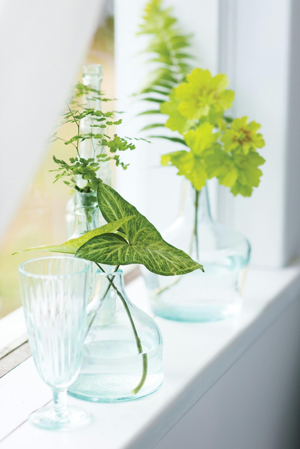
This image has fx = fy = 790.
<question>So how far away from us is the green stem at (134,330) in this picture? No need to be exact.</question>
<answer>about 83 centimetres</answer>
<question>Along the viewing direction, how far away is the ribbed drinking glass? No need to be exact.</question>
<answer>about 75 centimetres</answer>
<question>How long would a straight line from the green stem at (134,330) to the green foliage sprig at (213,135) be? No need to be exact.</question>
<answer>about 30 centimetres</answer>
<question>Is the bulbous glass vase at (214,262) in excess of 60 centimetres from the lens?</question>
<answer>yes</answer>
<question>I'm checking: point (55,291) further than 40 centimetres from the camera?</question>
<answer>yes</answer>
